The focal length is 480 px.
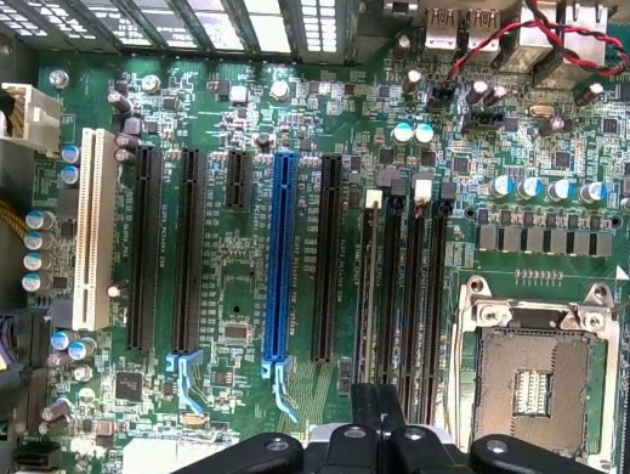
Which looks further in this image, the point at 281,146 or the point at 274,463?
the point at 281,146

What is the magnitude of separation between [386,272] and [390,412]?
0.287 ft

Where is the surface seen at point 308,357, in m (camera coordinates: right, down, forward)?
(-0.003, 0.055, 0.214)

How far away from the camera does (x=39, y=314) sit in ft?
0.690

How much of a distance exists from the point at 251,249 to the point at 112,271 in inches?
2.52

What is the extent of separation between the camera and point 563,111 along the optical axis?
0.214 metres

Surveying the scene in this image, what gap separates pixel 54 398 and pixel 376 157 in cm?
18.4

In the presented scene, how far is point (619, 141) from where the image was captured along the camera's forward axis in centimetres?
21.2

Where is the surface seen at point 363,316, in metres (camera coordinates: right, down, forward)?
(0.022, 0.036, 0.211)

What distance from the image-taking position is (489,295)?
0.210 m

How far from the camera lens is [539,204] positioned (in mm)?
212

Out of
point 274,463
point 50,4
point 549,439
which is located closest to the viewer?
point 274,463

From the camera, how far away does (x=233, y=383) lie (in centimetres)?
21.6

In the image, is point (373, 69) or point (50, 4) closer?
point (50, 4)

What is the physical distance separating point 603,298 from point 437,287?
7.7 centimetres

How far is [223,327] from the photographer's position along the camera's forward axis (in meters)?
0.217

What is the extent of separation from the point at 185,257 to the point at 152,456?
92 millimetres

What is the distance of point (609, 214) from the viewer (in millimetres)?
211

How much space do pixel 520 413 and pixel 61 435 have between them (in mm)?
210

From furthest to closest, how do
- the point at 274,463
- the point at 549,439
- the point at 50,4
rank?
the point at 549,439
the point at 50,4
the point at 274,463

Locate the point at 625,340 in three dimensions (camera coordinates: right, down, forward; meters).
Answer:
(0.142, 0.047, 0.207)

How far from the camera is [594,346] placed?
20.7cm
